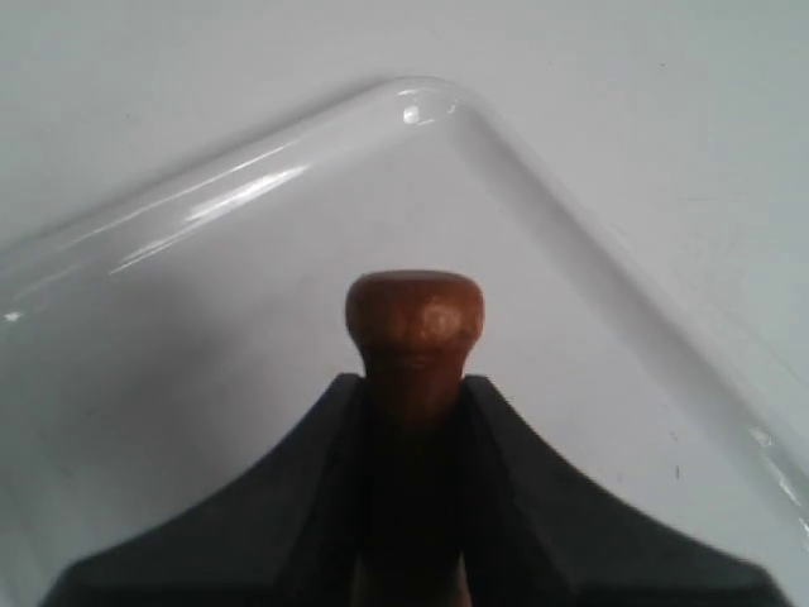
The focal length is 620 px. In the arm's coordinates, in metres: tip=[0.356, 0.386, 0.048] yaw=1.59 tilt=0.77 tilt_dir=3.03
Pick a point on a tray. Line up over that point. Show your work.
Tray: at (172, 334)
Where the gripper would land: (411, 452)
Error right in the picture ≈ -0.061 m
Error up in the picture ≈ 0.040 m
Picture right, in the arm's axes = (cos(yaw), sin(yaw)) = (cos(1.59), sin(1.59)) = (-0.019, 1.000)
Picture up, in the arm's axes = (-sin(yaw), cos(yaw)) = (-1.000, -0.019)
Move = error right × picture right + error up × picture up = -0.061 × (-0.019, 1.000) + 0.040 × (-1.000, -0.019) = (-0.039, -0.062) m
New position = tip + move = (0.356, 0.386) + (-0.039, -0.062) = (0.317, 0.324) m
Length of the move = √((-0.039)² + (-0.062)²) = 0.073 m
Lined up already (within 0.02 m)? 0.073 ≥ 0.02, so no
